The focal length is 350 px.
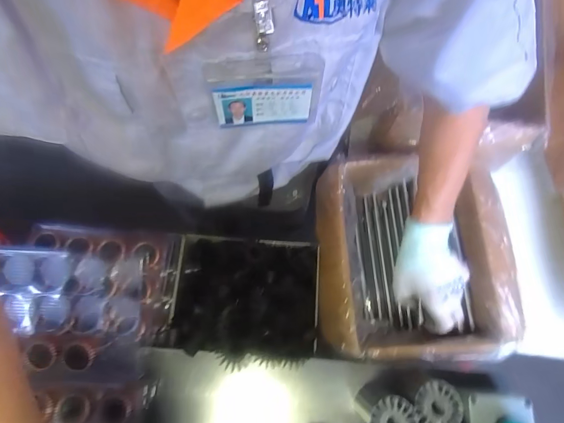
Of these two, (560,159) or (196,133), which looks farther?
(560,159)

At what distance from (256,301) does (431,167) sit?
0.938ft

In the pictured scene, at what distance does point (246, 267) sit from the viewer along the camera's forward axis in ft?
1.675

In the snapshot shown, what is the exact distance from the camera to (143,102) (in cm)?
30.4

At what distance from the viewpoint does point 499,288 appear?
48.7cm

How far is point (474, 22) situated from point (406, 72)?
2.91 inches

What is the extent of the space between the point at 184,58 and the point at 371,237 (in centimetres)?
45.4

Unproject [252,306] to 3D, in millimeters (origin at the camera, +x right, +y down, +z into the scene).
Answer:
(-40, 129, 473)

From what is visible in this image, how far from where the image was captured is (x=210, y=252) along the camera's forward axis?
1.739 ft

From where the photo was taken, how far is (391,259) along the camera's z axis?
1.981 ft

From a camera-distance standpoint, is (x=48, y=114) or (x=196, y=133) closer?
(x=48, y=114)

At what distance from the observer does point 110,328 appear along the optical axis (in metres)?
0.442

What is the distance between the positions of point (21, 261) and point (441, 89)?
20.61 inches

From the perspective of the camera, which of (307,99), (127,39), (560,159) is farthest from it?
(560,159)

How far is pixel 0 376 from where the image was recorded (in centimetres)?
26.7

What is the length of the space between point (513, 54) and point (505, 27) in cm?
3.3

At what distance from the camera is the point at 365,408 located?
0.448 meters

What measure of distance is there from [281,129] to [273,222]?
81.1 cm

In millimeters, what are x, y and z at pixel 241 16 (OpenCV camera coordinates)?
(-28, -134, 240)

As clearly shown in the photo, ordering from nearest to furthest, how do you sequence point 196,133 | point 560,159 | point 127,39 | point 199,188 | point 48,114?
point 127,39, point 48,114, point 196,133, point 199,188, point 560,159

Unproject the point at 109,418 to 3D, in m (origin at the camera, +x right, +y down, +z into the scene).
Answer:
(-0.198, 0.239, 0.403)

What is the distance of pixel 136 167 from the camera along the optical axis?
1.282 ft
